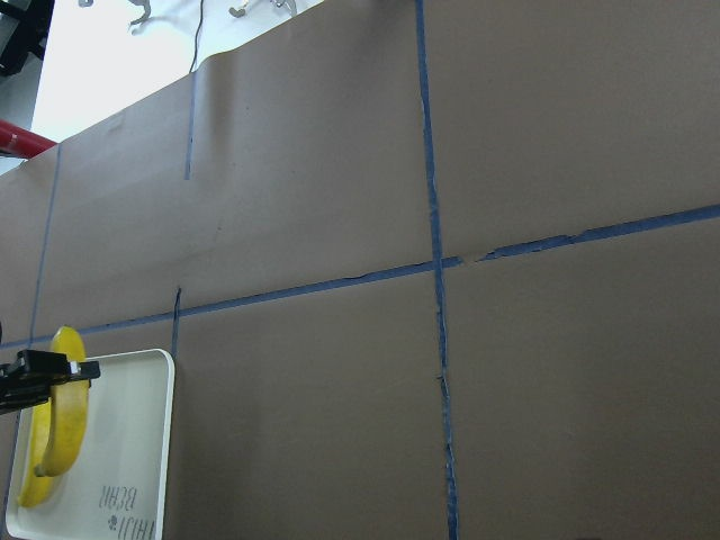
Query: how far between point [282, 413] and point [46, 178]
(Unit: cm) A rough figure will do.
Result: 79 cm
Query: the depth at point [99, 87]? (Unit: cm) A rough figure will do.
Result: 123 cm
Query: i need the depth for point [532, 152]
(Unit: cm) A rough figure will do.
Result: 50 cm
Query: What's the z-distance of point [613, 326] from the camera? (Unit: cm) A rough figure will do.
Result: 42 cm
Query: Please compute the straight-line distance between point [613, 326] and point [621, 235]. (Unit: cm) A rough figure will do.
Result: 8 cm
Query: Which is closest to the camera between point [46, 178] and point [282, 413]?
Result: Point [282, 413]
